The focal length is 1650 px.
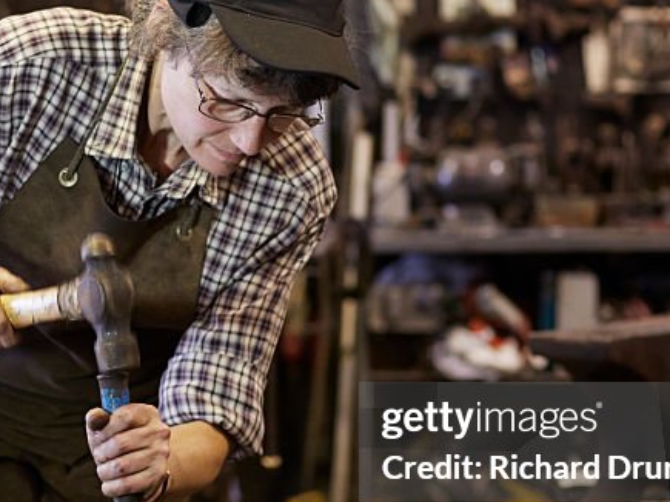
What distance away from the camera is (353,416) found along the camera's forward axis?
585 cm

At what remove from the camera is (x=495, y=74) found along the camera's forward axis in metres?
6.20

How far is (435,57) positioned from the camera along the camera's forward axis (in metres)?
6.23

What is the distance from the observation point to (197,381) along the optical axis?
237cm

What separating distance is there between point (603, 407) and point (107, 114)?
1164 mm

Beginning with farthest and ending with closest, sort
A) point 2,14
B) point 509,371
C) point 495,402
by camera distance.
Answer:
point 2,14 → point 509,371 → point 495,402

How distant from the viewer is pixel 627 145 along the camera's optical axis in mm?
6111

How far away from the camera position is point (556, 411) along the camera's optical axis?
9.66 ft

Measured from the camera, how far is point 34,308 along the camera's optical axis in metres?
2.20

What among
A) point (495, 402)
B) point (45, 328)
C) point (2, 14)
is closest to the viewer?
point (45, 328)

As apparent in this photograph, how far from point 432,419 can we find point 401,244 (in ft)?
8.49

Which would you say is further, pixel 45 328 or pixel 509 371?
pixel 509 371

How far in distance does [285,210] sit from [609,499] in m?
1.24

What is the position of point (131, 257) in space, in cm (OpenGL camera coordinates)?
(-30, -1, -242)

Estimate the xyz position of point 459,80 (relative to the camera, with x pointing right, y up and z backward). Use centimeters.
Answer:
(46, 63, -616)

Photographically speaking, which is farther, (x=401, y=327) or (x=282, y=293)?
(x=401, y=327)

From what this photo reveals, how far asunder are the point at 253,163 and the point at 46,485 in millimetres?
607

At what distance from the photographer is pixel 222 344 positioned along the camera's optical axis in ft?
7.89

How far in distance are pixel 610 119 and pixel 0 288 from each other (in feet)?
14.2

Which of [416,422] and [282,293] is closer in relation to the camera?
[282,293]

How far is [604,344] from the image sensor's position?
3.31 m

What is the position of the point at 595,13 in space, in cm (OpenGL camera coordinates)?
(96, 88, -618)

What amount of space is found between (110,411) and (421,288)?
142 inches
